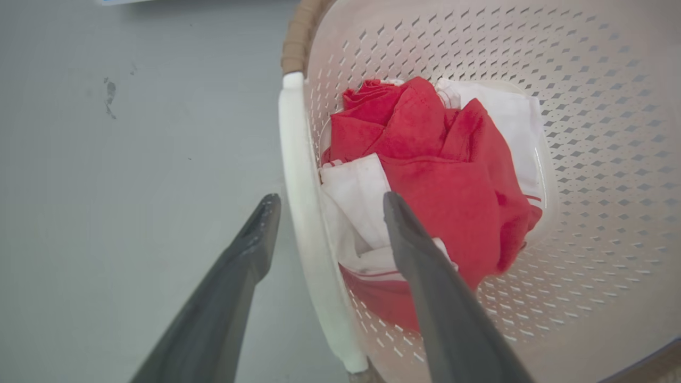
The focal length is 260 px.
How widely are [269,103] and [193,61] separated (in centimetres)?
9.3

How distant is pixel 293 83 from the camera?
10.8 cm

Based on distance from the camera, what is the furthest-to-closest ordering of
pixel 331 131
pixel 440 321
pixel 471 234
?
1. pixel 331 131
2. pixel 471 234
3. pixel 440 321

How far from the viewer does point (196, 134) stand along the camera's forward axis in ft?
0.885

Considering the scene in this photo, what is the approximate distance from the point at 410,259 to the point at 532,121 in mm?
302

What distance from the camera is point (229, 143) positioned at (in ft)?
0.890

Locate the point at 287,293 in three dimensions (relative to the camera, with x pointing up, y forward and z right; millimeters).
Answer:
(-109, 253, -50)

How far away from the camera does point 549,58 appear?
238mm

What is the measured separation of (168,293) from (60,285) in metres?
0.104

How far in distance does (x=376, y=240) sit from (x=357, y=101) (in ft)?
0.413

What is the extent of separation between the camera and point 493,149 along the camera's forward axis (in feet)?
0.677

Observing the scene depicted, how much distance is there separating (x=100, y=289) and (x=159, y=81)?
216 millimetres

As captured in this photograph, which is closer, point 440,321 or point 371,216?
point 440,321

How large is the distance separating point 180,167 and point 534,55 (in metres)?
0.361

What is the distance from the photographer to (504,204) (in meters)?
0.194

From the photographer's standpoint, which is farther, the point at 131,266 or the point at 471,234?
the point at 131,266

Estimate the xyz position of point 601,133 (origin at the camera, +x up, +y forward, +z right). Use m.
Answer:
(0.046, 0.240, 0.251)

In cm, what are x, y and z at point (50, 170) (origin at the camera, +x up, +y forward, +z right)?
(1.1, 25.4, -29.7)

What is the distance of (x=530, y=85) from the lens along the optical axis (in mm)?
272

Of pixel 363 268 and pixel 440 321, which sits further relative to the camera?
pixel 363 268

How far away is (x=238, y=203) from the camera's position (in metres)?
0.266

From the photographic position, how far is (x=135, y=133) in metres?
0.265

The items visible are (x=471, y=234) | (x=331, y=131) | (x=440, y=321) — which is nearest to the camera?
(x=440, y=321)
